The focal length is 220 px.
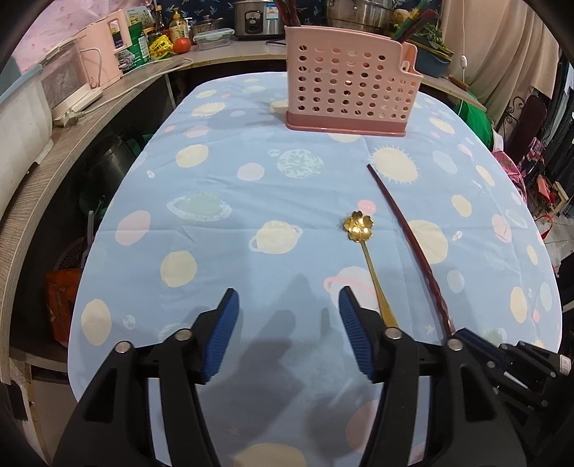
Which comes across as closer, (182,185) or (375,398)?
(375,398)

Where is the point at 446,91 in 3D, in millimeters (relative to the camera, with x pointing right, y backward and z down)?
(525, -472, -468)

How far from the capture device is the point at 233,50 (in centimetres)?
50.3

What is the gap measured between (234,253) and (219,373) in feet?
0.321

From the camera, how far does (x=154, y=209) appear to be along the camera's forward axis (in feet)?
0.675

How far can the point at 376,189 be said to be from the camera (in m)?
0.221

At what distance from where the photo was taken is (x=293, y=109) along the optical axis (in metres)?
0.260

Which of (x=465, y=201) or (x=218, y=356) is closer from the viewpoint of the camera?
(x=218, y=356)

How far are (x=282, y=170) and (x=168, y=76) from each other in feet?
1.933

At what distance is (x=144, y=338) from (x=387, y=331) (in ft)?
0.570

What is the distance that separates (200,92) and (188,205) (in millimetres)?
346

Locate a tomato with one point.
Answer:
(182, 45)

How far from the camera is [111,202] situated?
0.706 feet

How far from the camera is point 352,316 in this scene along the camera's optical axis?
97 mm

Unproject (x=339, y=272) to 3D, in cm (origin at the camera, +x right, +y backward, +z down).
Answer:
(4.1, -17.2, 3.1)

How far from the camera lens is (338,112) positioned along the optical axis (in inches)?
10.08

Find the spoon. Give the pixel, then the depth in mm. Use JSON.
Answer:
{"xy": [369, 259], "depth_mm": 178}

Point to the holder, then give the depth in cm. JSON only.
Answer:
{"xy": [349, 95], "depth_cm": 23.3}

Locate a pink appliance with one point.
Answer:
(107, 47)

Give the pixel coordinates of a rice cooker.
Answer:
(253, 18)

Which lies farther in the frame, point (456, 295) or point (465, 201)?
point (465, 201)

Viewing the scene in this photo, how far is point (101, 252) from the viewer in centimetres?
17.6
